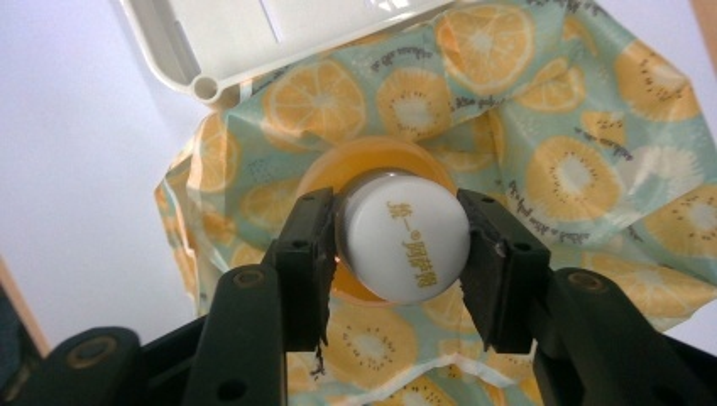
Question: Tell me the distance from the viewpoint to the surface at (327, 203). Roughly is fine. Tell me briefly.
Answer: About 100 millimeters.

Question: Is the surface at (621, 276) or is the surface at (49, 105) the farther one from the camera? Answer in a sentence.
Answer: That would be the surface at (49, 105).

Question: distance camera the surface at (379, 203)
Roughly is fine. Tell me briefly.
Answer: Looks like 89 millimeters.

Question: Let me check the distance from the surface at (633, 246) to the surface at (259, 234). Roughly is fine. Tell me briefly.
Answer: Roughly 210 millimeters.

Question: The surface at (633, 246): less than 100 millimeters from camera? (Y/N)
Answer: N.

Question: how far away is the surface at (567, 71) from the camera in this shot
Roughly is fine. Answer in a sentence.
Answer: I'd say 214 millimeters.

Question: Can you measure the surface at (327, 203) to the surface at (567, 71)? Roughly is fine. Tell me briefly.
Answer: ~189 millimeters

